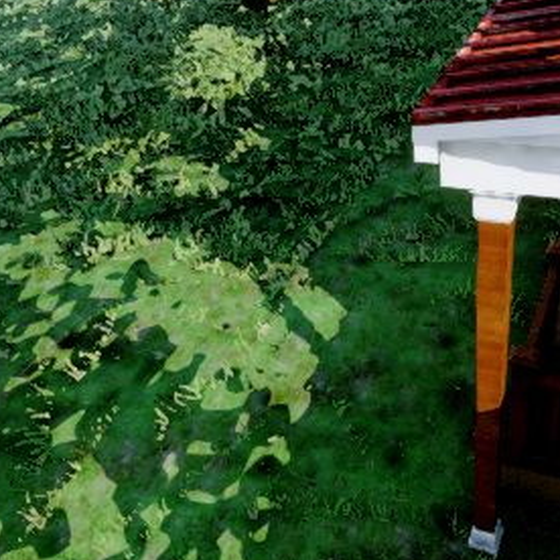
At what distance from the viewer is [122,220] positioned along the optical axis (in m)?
8.99

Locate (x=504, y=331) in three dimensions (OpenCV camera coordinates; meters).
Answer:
(1.11, 0.26, 3.11)

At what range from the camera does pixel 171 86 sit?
12.0m

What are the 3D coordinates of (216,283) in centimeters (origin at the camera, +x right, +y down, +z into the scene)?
(-69, 6, 745)

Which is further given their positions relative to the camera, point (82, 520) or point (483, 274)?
point (82, 520)

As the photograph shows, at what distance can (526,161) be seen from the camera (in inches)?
96.7

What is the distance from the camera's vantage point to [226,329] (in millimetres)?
6759

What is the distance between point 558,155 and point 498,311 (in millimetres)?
892

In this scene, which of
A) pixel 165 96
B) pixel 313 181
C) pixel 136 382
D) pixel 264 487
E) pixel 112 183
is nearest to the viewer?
pixel 264 487

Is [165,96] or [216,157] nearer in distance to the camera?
[216,157]

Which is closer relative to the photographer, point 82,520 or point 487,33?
point 487,33

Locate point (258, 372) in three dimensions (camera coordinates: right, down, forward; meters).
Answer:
(-0.18, 0.89, 6.11)

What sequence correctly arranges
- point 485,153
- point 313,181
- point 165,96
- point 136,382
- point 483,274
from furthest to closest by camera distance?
point 165,96
point 313,181
point 136,382
point 483,274
point 485,153

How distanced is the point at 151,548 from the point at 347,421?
1.86m

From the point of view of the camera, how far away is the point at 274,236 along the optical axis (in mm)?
7879

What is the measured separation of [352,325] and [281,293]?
39.3 inches

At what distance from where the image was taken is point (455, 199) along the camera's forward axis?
788cm

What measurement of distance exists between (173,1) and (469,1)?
791 centimetres

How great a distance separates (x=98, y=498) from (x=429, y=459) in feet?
8.93

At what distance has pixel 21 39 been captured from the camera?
1717 centimetres

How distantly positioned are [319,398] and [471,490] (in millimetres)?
1593

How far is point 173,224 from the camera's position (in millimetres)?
8658

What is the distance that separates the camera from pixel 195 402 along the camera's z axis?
6.01m
